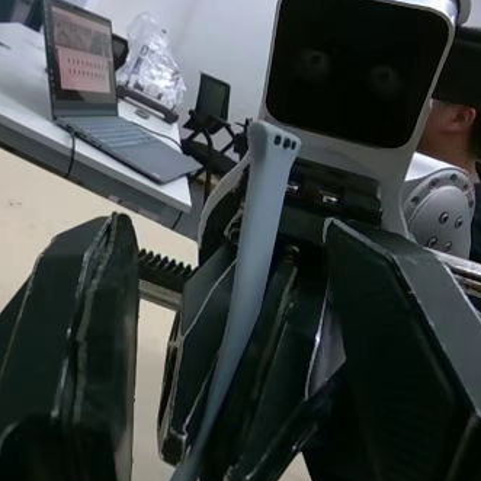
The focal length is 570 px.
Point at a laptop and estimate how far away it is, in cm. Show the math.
Pixel: (79, 47)
Edges: (44, 11), (148, 177)
Apparent size = sqrt((148 - 44)^2 + (177 - 11)^2) = 196 px
Physical size ≈ 37.0 cm
Depth = focal length * physical size / apparent size = 570 * 37.0 / 196 = 107.6 cm
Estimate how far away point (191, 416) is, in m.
0.089
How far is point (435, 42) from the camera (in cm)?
12.9
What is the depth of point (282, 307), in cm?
10.8
